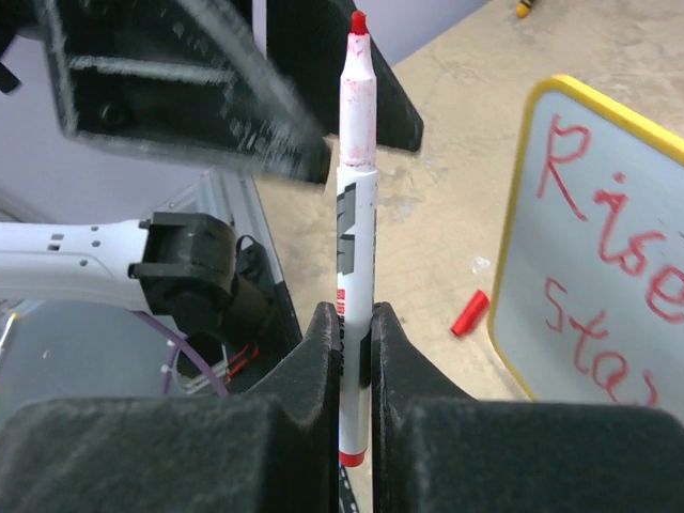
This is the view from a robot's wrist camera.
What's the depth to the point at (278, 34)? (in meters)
0.182
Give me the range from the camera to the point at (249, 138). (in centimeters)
12.4
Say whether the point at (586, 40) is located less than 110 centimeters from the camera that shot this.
Yes.
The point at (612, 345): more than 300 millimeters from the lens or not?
No.
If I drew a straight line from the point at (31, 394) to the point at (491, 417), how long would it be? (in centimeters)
72.4
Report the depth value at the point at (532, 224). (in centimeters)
24.2
